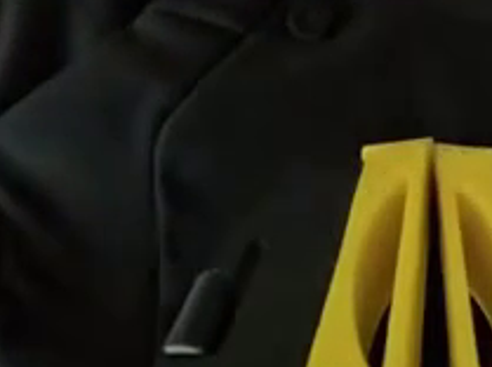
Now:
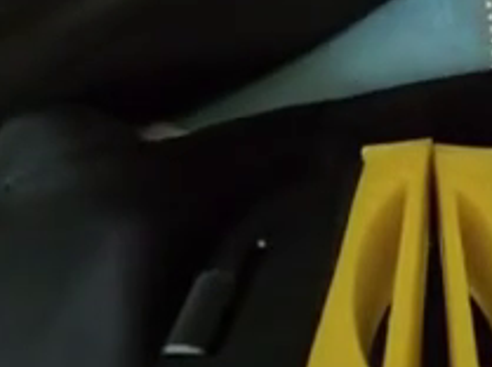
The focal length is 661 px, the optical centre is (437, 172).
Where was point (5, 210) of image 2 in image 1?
out of view
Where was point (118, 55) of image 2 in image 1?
out of view
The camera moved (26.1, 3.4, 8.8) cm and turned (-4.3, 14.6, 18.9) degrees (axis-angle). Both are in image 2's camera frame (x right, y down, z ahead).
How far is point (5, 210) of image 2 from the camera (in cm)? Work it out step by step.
Same point in image 1: out of view, so can't triangulate
Depth ≈ 13.3 cm
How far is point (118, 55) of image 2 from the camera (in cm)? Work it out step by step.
Same point in image 1: out of view, so can't triangulate
Depth ≈ 16.9 cm
